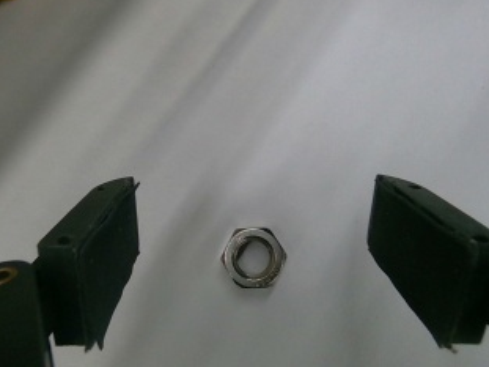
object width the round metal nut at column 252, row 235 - 2.2cm
